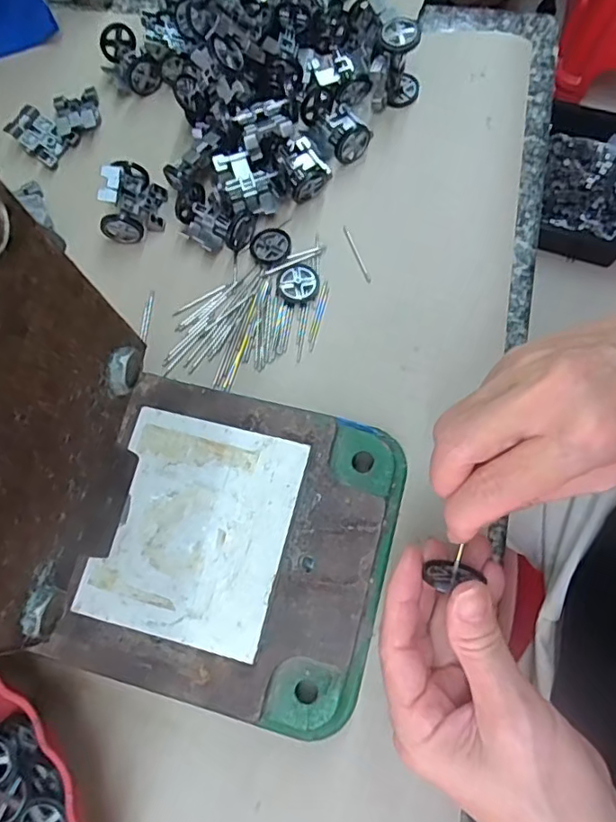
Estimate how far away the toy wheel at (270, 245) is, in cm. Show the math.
Endpoints: (249, 247), (291, 247)
Physical span: about 2.8 cm
Apparent span = 291 - 249 = 42 px
Focal length: about 550 px
Depth = focal length * physical span / apparent span = 550 * 2.8 / 42 = 36.7 cm
